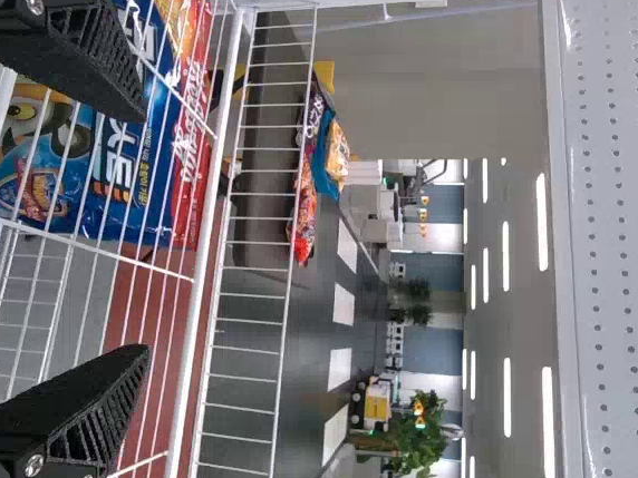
Looking at this photo, what's the depth of pixel (551, 116) in centimeters?
=> 41.6 cm
Okay, how far behind pixel (600, 250) does pixel (274, 28) sit in centimeters?
=> 81.1 cm
For this image, determine the depth of pixel (399, 107). [centimeters]
=> 182.8 cm
Check whether the distance from the camera to pixel (593, 388) exceeds 20 cm. (yes/no)
=> Yes
What's the depth of pixel (242, 3) in this frame in centimeters?
=> 52.1 cm
Find the distance between pixel (600, 250) and pixel (593, 388). [centimeters]
=> 11.6 cm
Tell me how far it is between pixel (274, 28) and pixel (551, 116). [centimeters]
=> 96.1 cm
Range to pixel (238, 11) in centimeters?
=> 52.2 cm
